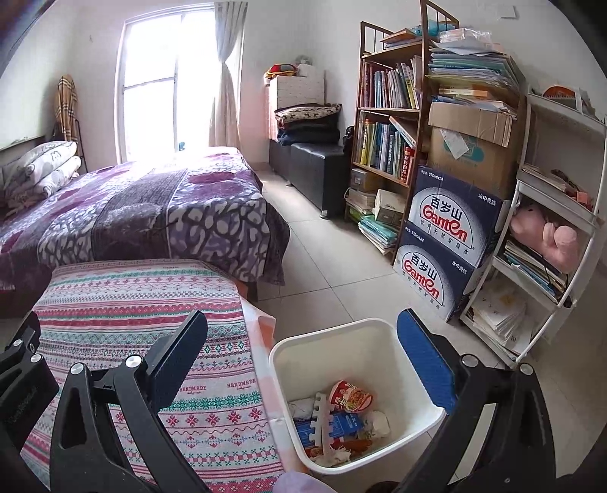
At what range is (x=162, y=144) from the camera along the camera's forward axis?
209.3 cm

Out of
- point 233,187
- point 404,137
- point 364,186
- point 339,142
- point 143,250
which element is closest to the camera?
point 143,250

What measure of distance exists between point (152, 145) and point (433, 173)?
2.69 metres

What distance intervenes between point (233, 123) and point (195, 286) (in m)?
2.23

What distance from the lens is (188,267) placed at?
0.49 m

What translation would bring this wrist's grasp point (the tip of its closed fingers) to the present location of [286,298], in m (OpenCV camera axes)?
(-0.060, 0.140, 0.677)

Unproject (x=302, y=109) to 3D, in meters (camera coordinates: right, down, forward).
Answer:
(-0.010, -1.111, 1.653)

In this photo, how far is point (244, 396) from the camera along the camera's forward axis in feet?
0.84

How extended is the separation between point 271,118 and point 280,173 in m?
0.58

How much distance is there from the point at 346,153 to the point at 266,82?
1454 millimetres

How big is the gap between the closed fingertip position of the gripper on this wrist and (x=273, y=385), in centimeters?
21.4

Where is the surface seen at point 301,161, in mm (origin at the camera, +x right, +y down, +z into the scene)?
(-11, -582, 1510)

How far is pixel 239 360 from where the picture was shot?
0.30 metres

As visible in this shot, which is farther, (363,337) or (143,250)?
(143,250)

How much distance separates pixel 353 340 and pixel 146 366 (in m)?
0.38

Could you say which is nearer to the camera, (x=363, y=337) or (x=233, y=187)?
(x=363, y=337)

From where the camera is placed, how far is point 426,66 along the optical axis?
57.7 cm

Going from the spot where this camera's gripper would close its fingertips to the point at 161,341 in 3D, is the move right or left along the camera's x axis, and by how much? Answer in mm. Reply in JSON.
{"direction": "left", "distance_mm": 59}

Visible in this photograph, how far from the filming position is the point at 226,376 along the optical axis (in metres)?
0.28

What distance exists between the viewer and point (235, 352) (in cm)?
31.5

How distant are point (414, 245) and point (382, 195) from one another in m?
0.31

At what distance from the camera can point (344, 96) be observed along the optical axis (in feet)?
5.22

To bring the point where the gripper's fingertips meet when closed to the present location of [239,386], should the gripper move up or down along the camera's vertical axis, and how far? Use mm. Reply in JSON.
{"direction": "down", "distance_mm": 151}

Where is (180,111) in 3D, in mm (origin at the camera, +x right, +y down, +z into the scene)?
(-1336, -1483, 1976)

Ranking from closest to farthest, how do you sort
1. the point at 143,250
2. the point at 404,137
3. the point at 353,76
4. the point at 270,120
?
the point at 143,250 < the point at 404,137 < the point at 353,76 < the point at 270,120

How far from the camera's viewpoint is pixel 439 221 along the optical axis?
2.348ft

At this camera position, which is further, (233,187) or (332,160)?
(332,160)
